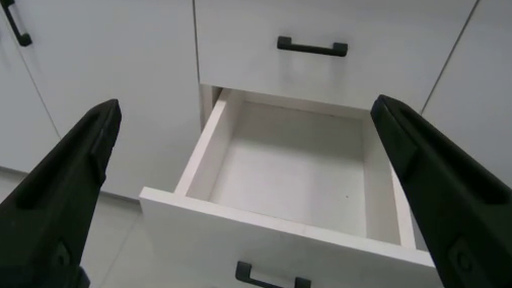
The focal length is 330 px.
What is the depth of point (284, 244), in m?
0.408
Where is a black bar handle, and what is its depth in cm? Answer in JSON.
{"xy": [242, 271], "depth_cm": 45.5}
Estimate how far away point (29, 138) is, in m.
0.849
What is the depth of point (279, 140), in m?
0.735
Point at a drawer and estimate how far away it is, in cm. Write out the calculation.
Location: (393, 14)
Edge pixels: (197, 28), (452, 47)
Apparent span = √((452 - 197)² + (47 - 28)²) = 256 px
Physical span ≈ 37.0 cm
Depth = focal length × physical span / apparent span = 330 × 37.0 / 256 = 47.7 cm
